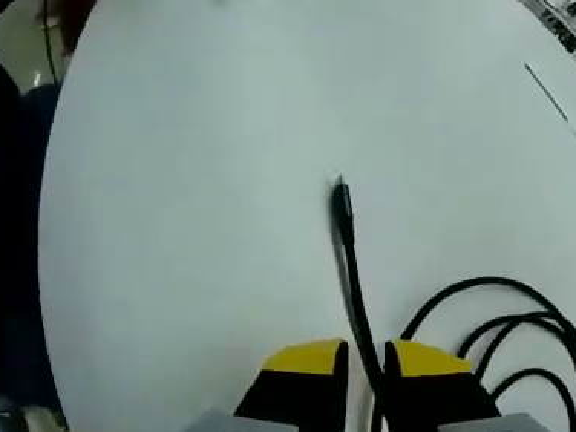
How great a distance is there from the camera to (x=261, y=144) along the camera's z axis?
6.77 inches

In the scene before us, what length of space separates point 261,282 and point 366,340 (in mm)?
53

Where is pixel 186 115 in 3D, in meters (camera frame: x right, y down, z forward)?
(-0.059, -0.054, 0.169)

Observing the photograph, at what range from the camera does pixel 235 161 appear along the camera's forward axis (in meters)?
0.16

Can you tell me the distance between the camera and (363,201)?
0.558ft

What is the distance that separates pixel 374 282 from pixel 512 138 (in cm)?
22.4

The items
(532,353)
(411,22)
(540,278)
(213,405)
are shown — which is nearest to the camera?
(213,405)

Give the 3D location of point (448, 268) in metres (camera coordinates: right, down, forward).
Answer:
(0.087, 0.030, 0.162)

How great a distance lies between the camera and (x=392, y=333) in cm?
13.9

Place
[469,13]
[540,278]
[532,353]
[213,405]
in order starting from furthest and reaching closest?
[469,13], [540,278], [532,353], [213,405]

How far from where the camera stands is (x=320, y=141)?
0.600 ft

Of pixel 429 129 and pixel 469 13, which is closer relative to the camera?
pixel 429 129

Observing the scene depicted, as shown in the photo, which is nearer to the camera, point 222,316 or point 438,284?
point 222,316

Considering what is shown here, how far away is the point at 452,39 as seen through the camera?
0.32 m

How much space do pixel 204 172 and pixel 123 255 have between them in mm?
56

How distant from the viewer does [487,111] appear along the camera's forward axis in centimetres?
25.7

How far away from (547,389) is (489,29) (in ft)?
1.77

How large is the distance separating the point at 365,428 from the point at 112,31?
0.942 ft

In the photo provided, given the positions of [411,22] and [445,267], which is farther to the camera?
[411,22]

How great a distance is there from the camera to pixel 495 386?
0.13m

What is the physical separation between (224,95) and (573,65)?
1002 mm

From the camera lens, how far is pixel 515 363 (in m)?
0.14

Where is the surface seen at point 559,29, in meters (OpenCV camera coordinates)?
(2.162, -1.594, 1.650)
